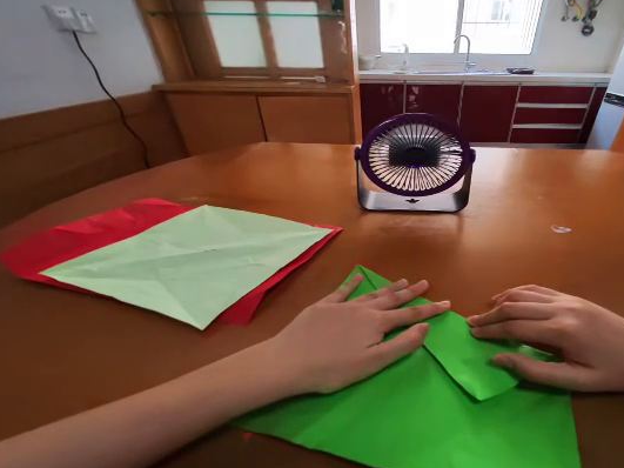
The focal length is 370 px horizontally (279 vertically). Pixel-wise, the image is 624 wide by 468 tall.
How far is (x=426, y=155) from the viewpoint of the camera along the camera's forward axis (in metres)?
0.494

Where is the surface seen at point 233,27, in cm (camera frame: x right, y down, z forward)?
(-37.3, -139.7, 198.1)

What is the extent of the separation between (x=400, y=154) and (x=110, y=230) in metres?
0.389

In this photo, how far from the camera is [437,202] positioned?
535mm

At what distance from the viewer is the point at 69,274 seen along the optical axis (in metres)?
0.462

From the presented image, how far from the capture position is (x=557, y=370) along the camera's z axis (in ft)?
0.733

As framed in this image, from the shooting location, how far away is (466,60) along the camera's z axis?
2849 millimetres

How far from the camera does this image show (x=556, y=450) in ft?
0.635

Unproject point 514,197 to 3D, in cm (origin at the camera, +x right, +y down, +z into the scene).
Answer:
(33.6, -8.1, 56.1)

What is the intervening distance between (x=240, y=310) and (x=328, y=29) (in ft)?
6.027

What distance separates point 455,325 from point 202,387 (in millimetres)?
197

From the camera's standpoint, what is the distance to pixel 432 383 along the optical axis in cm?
26.4

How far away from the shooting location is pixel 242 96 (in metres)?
1.736

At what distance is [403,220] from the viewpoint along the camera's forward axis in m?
0.501

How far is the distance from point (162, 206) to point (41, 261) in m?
0.165

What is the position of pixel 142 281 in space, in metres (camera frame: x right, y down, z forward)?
(-0.160, 0.061, 0.433)

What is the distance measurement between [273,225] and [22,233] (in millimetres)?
277
